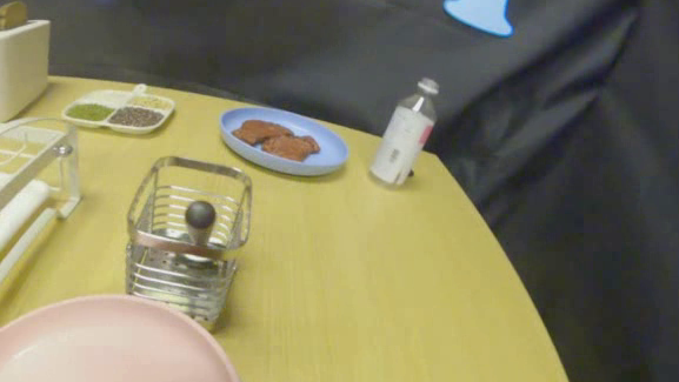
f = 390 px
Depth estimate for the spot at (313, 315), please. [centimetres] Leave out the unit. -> 31.7
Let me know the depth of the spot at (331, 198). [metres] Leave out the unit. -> 0.496
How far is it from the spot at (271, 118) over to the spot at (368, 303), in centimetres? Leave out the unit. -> 40.5
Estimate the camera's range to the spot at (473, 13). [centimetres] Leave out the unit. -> 70.1
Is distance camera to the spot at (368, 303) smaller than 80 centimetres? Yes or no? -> yes
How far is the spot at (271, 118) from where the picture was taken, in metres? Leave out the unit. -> 0.628
